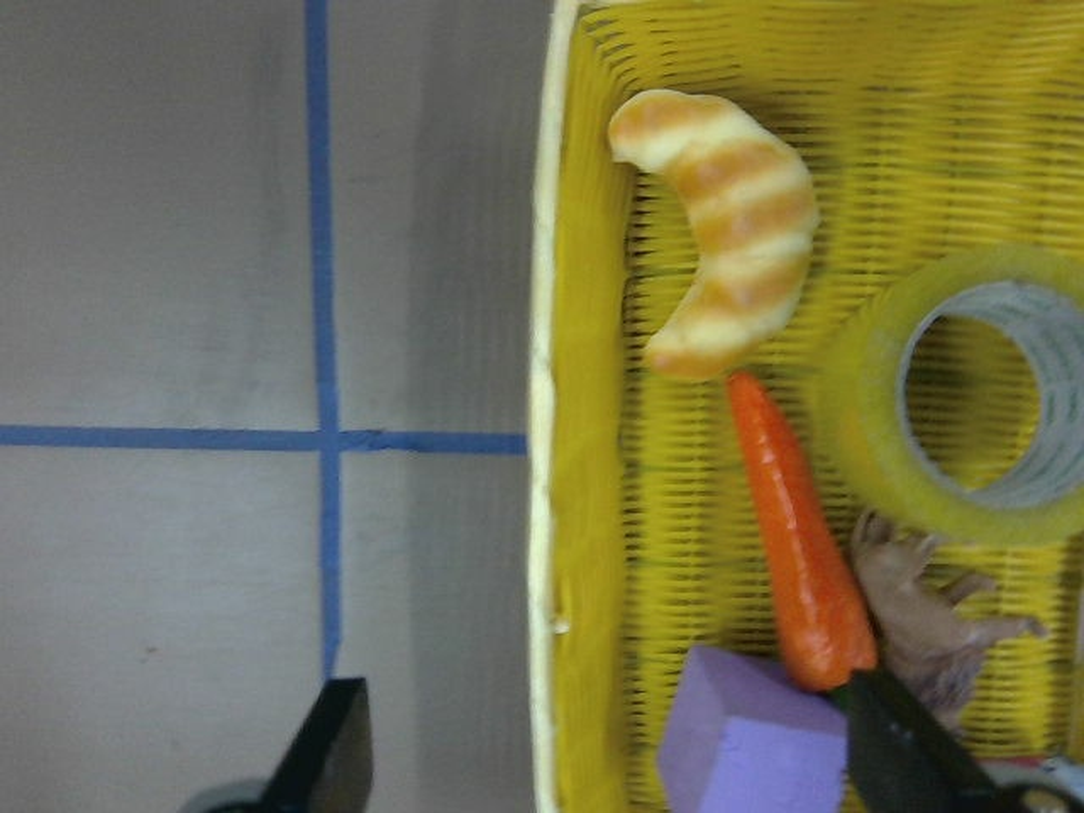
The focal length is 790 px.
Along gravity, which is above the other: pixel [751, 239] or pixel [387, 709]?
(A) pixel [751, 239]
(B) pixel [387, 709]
(A)
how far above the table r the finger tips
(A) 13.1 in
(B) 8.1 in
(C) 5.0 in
(B)
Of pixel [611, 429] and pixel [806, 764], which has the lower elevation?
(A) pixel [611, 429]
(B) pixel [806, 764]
(A)
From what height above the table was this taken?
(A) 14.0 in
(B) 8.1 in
(A)
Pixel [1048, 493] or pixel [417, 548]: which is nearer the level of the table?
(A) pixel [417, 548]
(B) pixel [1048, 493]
(A)
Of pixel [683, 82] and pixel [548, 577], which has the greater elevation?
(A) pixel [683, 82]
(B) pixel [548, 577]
(B)
